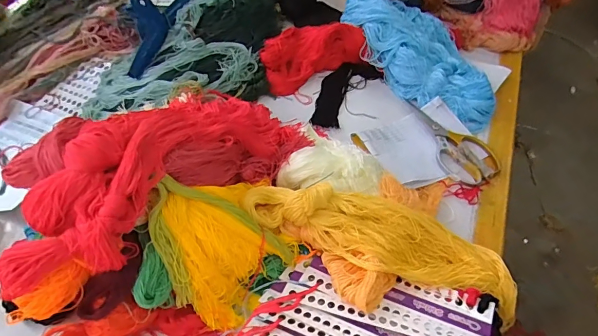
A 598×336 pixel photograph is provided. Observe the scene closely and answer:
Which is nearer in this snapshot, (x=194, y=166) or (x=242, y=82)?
(x=194, y=166)

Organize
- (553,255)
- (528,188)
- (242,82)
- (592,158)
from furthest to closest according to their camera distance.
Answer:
(592,158)
(528,188)
(553,255)
(242,82)

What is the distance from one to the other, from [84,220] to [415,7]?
2.525 feet

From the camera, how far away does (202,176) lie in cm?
53.1

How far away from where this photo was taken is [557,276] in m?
1.284

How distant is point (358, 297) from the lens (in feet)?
1.624

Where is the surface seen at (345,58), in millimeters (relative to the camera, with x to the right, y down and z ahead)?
(98, -230, 818)

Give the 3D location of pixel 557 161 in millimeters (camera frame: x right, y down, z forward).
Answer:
(1059, -28, 1597)

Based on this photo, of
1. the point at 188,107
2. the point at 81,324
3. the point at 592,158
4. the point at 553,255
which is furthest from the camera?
the point at 592,158

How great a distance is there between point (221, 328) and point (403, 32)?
64.0cm

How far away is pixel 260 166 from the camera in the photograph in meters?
0.620

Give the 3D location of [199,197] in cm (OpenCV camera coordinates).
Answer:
(-13.2, 3.9, 51.9)

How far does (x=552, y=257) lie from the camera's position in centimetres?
132.1

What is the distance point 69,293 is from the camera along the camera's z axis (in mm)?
467

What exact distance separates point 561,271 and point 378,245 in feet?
3.627

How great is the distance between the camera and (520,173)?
1.503m

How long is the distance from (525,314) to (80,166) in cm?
127.8

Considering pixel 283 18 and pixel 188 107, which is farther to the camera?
pixel 283 18

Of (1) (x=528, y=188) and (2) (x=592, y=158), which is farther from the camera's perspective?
(2) (x=592, y=158)

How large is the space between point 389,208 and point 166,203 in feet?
1.003

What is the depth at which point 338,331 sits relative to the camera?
18.79 inches

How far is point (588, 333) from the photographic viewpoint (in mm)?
1175

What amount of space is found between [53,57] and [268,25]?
0.475 meters
